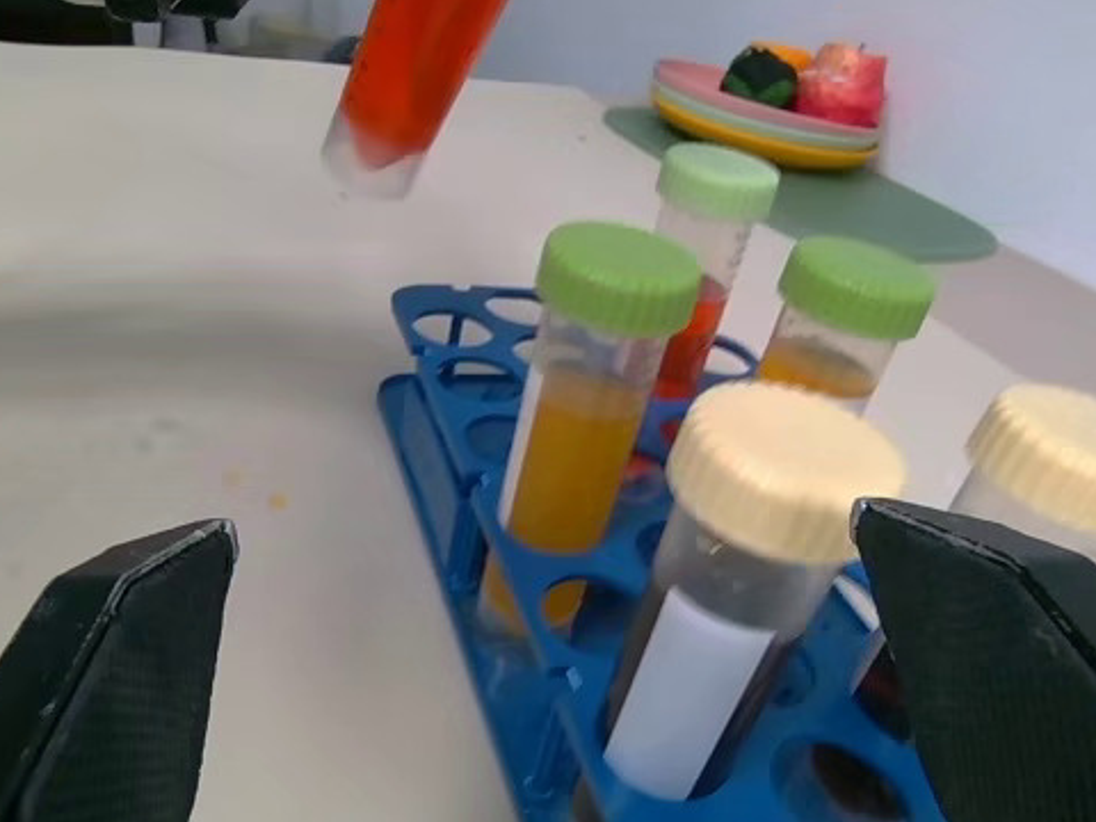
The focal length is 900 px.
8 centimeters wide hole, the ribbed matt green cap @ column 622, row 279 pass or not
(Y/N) Y
